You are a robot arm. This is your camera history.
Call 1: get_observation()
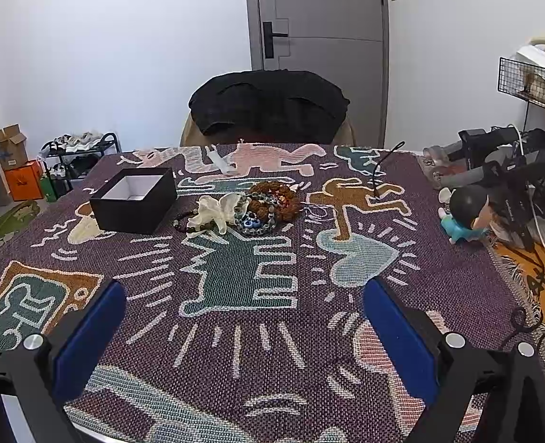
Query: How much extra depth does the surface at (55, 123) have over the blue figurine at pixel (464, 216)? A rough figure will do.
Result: approximately 1.4 metres
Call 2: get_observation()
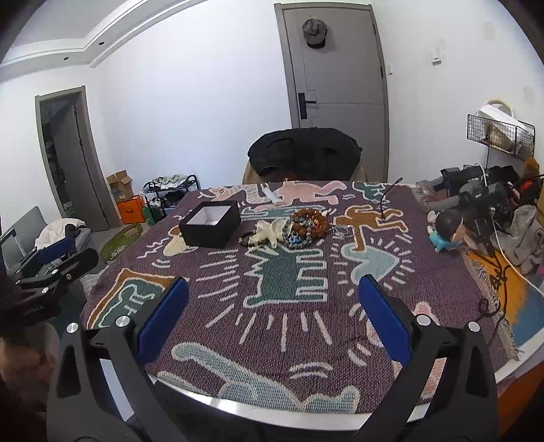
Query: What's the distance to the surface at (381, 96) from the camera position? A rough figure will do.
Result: approximately 1.4 metres
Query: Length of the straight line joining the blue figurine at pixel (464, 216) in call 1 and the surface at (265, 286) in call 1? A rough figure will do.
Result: approximately 0.3 metres
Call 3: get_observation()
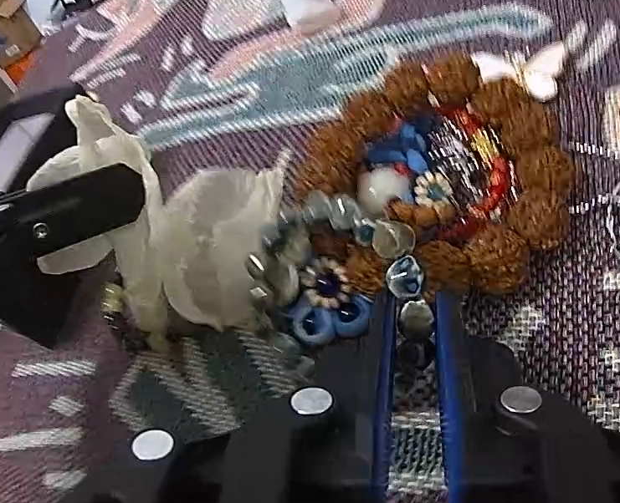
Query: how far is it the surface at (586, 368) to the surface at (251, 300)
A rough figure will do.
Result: approximately 0.1 metres
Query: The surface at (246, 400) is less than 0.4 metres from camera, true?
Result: yes
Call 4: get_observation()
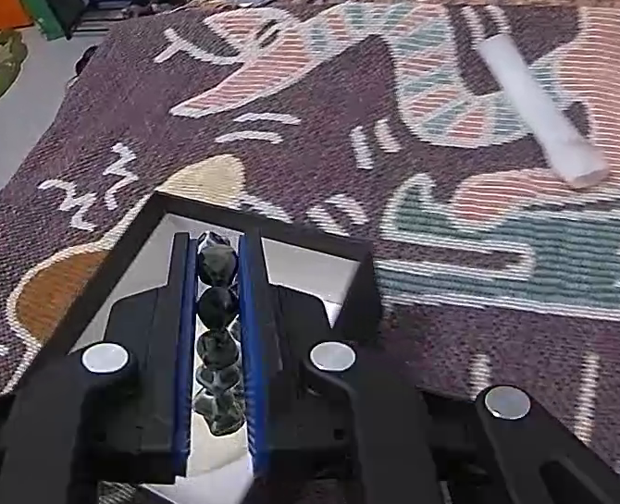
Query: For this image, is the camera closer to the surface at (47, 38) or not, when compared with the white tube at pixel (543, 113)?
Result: no
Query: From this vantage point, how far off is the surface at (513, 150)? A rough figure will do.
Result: approximately 0.3 metres
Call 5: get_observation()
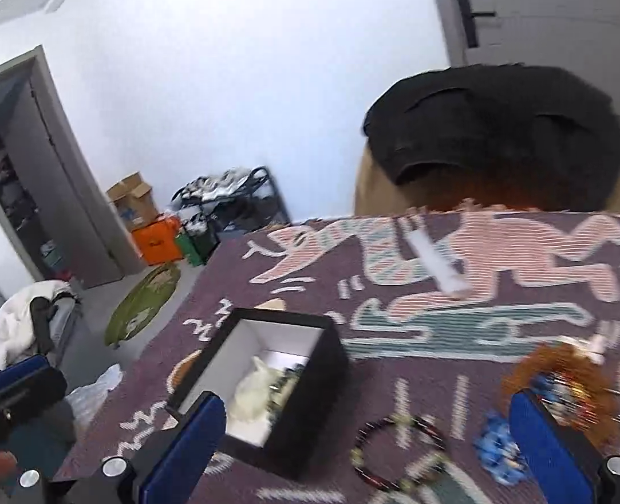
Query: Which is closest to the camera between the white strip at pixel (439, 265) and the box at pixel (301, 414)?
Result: the box
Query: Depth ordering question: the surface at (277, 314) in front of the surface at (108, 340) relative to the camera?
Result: yes
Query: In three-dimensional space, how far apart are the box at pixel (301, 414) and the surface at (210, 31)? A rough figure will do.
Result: approximately 1.9 metres
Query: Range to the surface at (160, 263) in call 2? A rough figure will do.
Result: approximately 0.4 metres
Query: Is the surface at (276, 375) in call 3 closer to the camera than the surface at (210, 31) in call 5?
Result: yes
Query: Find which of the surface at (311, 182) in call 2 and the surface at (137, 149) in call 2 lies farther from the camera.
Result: the surface at (137, 149) in call 2
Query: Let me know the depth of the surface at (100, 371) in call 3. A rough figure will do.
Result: approximately 0.2 metres
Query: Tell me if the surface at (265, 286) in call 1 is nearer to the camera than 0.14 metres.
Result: no
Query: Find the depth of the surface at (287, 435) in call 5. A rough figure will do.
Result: approximately 0.2 metres
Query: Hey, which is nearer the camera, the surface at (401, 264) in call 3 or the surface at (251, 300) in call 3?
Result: the surface at (401, 264) in call 3
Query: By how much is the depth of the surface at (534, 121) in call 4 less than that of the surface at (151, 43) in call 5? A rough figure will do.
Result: 1.4 metres
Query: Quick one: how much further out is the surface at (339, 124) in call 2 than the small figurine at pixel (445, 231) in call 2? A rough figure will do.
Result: approximately 1.4 metres
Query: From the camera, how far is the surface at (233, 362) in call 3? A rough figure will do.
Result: approximately 0.2 metres
